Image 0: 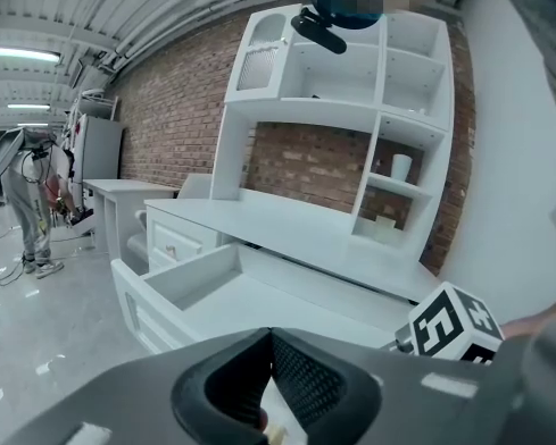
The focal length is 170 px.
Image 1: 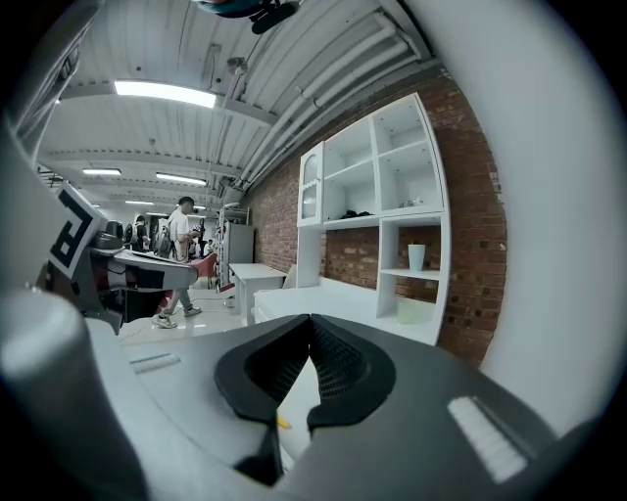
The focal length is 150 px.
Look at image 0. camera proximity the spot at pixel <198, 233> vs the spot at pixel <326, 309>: The spot at pixel <326, 309>
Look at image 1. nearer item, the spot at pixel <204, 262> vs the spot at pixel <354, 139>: The spot at pixel <354, 139>
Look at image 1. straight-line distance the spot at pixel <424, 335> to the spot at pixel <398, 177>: 33.0in
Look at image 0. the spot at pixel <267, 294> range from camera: 15.3in
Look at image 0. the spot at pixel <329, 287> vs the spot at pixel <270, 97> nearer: The spot at pixel <329, 287>
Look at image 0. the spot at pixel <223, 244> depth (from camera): 17.2in
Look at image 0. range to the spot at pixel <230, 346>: 2.7in
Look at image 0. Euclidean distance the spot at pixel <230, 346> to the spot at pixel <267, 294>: 13.3in
